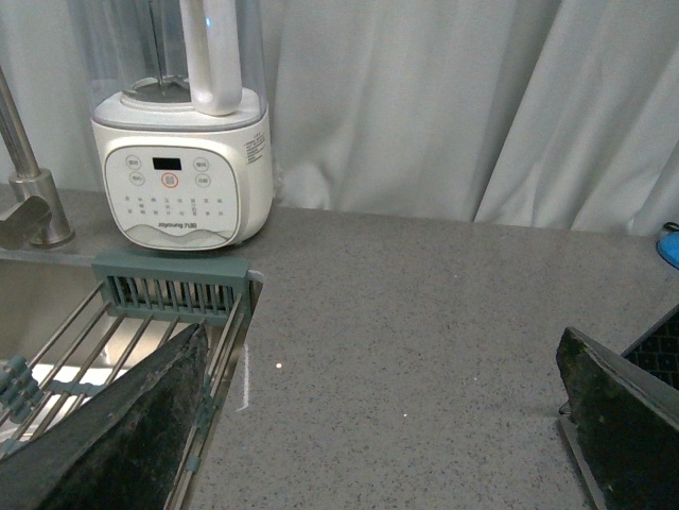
Judging by depth only, is the spot at column 381, row 237 nearer to the viewer than the white blender @ column 186, row 159?
=> No.
How far into the scene is the green dish rack @ column 175, row 288, counting from the camera?
=> About 21.3 in.
Is the spot at column 377, row 311 in front of the spot at column 479, row 459, as seen from the camera?
=> No.
what depth is the tap @ column 27, row 181 at
=> About 20.5 in.
Distance of the spot at column 335, row 415 from the lens?
=> About 14.3 in.
Camera distance of the spot at column 532, row 289?
=> About 21.1 in.
